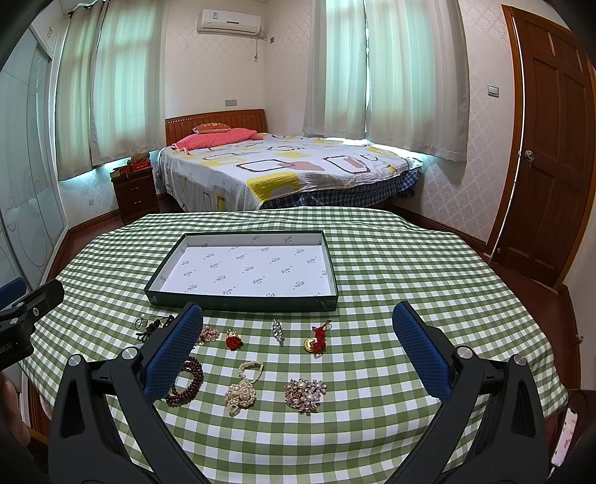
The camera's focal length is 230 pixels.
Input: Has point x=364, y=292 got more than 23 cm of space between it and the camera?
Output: Yes.
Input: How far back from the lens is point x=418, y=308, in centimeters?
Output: It's roughly 34.2 cm from the lens.
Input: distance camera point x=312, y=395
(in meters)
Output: The depth is 0.216 m.
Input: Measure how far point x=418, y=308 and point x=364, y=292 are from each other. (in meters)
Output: Around 0.102 m.
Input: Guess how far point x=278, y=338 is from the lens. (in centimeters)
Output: I'd estimate 29.9 cm.
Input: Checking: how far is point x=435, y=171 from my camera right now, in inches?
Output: About 58.4 in from the camera.
